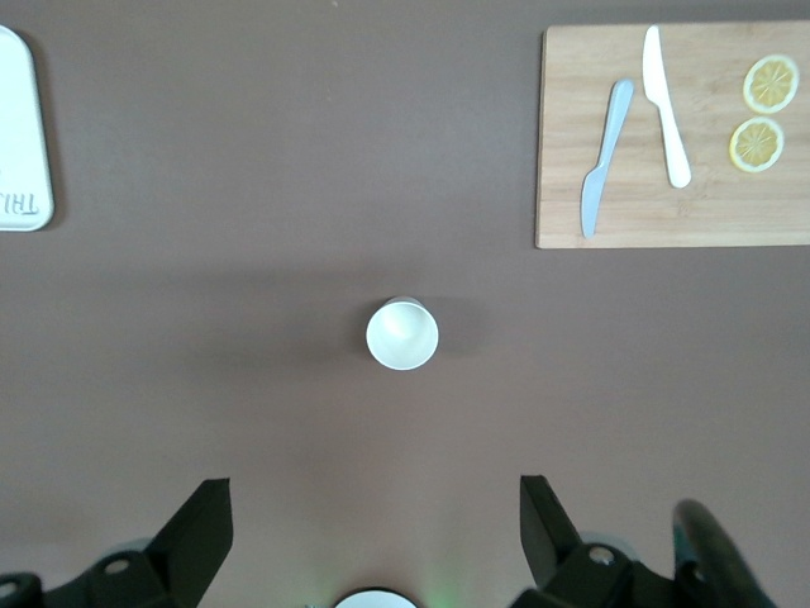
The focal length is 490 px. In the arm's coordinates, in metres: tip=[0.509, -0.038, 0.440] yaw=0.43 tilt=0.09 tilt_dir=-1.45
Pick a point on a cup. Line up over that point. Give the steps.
Cup: at (400, 332)
Spot straight below the gripper: (405, 282)
Offset right in the picture ≈ -0.005 m
Offset up in the picture ≈ -0.057 m
Picture right, in the arm's axes = (cos(yaw), sin(yaw)) = (cos(0.43), sin(0.43)) = (0.909, 0.417)
Picture up, in the arm's axes = (-sin(yaw), cos(yaw)) = (-0.417, 0.909)
Move = offset right × picture right + offset up × picture up = -0.005 × (0.909, 0.417) + (-0.057) × (-0.417, 0.909) = (0.019, -0.054) m
Target = tip + move = (0.509, -0.038) + (0.019, -0.054) = (0.528, -0.092) m
Length of the move = √(0.019² + (-0.054)²) = 0.057 m
Lined up before moving (within 0.02 m)? 0.057 ≥ 0.02, so no
